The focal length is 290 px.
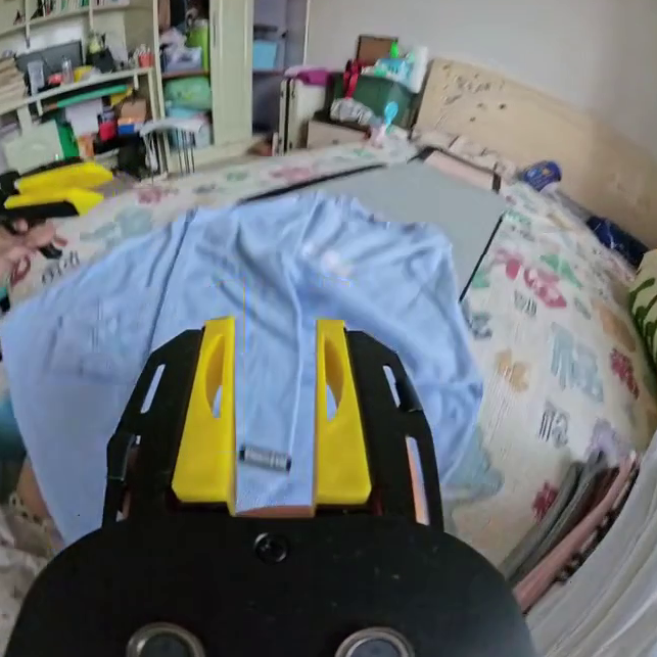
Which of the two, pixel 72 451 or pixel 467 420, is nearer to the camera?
pixel 72 451

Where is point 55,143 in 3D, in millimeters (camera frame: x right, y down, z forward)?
(-2170, -1571, 1372)

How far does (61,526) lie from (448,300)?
0.68 m

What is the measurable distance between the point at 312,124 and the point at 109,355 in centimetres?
240.8

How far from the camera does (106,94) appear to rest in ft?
5.39

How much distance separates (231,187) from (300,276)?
553 mm

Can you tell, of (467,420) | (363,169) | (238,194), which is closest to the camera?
(467,420)

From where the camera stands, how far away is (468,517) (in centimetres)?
29.8

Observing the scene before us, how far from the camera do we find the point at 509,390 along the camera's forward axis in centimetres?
43.6

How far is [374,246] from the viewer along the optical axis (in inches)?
24.87

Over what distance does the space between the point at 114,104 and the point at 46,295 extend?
292.3 cm

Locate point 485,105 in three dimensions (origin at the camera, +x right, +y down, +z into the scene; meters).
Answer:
(1.323, -1.704, 1.722)

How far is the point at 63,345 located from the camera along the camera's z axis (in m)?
0.32

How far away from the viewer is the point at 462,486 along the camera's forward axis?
325mm

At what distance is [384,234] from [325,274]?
9.36 inches

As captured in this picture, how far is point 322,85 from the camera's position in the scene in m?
2.11

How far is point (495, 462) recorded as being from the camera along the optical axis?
1.149 feet

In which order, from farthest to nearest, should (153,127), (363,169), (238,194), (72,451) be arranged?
(153,127)
(363,169)
(238,194)
(72,451)

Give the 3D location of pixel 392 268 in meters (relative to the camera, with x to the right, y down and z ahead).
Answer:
(0.133, -0.121, 0.580)

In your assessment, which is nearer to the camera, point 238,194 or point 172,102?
point 238,194

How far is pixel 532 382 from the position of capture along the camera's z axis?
455mm

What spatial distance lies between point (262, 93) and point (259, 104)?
14.3 cm
